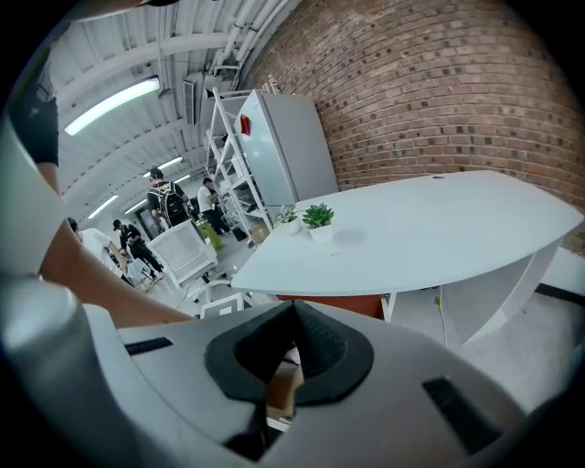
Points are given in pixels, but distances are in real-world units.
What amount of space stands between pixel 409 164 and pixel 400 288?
1027 mm

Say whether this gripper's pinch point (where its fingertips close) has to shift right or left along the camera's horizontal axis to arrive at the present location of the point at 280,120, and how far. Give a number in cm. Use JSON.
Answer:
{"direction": "left", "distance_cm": 8.6}

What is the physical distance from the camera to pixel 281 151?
84.9 centimetres

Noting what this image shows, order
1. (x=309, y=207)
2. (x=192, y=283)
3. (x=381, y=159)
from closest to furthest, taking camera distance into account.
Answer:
1. (x=309, y=207)
2. (x=381, y=159)
3. (x=192, y=283)

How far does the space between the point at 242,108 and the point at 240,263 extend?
185.6cm

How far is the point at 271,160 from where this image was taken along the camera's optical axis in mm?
913

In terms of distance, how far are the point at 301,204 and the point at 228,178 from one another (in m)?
1.785

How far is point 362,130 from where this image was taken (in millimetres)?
855

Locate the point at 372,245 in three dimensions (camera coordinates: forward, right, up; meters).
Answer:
(0.256, 0.159, -0.026)

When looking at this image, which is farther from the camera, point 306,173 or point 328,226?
point 306,173

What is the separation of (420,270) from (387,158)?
1034 mm

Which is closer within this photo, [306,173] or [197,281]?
[306,173]

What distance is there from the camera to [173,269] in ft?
3.383

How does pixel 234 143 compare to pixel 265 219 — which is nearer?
pixel 234 143

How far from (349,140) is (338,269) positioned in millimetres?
1185

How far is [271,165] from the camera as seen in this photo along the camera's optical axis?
37.37 inches

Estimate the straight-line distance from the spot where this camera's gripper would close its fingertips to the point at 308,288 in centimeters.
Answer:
12.6

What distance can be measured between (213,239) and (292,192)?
7.630 ft

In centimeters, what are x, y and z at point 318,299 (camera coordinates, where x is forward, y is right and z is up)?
(34.3, 6.6, -17.8)

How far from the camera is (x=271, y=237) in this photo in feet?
1.495

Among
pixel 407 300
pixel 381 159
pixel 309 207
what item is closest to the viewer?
pixel 309 207

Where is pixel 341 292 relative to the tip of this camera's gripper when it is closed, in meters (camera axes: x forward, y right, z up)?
(0.090, 0.081, -0.040)

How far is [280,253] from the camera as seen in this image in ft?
1.140

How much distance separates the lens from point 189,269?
114.8cm

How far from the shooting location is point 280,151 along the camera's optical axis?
844 millimetres

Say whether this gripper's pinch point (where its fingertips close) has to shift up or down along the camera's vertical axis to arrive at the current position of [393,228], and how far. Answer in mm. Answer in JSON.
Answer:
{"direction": "up", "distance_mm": 61}

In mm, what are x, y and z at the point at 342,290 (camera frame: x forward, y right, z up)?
(195, 74, -88)
